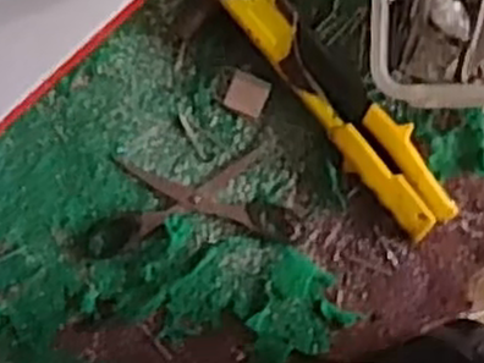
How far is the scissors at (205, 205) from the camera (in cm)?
70.9
